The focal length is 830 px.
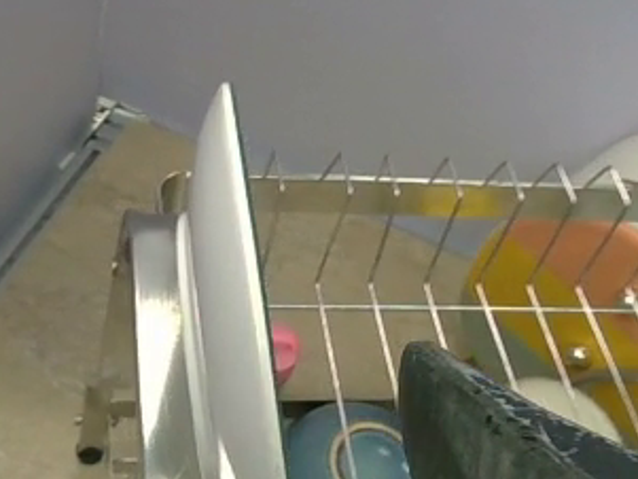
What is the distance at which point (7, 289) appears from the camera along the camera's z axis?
76.1cm

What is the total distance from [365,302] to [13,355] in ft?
1.146

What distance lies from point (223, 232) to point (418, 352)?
86 millimetres

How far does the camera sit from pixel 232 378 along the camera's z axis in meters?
0.206

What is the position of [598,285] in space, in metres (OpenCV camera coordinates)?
(0.202, 0.033, 0.639)

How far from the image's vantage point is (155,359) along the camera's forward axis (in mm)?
279

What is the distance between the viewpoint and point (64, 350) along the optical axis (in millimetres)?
738

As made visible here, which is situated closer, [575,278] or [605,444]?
[605,444]

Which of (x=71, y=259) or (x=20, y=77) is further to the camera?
(x=71, y=259)

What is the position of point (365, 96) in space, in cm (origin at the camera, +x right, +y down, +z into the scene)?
(4.3, -14.0, 81.8)

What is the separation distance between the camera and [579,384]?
68.1cm

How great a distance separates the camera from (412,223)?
924mm

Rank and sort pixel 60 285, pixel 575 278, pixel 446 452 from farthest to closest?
pixel 60 285 → pixel 575 278 → pixel 446 452

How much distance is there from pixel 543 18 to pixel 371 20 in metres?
0.146

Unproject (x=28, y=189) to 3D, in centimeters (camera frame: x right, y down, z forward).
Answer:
(-30.4, -5.2, 83.1)

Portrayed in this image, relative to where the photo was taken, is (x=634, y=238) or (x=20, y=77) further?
(x=20, y=77)

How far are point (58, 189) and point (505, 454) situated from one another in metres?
0.821

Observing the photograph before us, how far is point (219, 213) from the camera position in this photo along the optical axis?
0.217 m

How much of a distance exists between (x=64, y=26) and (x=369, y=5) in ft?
0.945

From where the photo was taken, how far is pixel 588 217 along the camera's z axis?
477 millimetres

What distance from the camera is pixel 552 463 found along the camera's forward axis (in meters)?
0.093

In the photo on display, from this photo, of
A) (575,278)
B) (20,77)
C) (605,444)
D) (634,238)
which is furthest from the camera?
(20,77)

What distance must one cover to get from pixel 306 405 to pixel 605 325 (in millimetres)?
239
